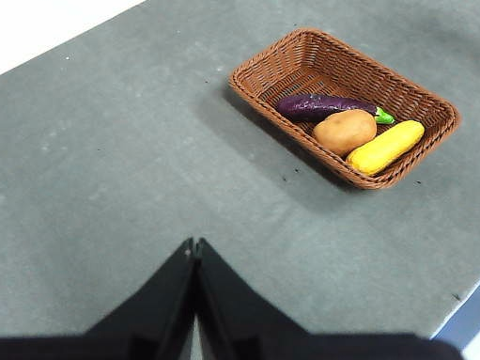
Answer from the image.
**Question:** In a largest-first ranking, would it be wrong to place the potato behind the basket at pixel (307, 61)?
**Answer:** no

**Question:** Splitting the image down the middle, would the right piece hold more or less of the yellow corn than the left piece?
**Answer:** more

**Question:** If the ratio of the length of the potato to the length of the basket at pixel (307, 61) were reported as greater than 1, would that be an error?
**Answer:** yes

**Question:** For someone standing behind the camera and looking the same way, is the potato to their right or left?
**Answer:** right

